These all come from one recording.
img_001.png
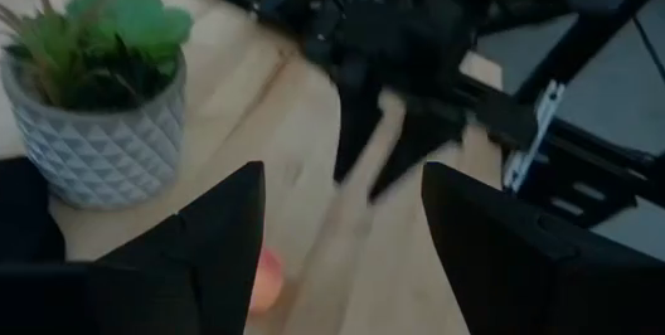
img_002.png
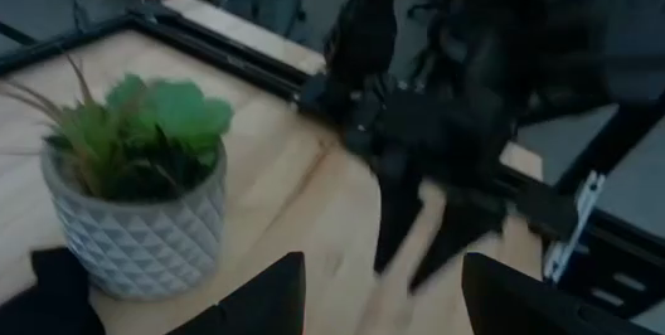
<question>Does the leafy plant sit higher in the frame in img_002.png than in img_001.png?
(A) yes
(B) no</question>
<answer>B</answer>
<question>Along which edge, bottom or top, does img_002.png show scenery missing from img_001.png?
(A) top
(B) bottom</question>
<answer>A</answer>
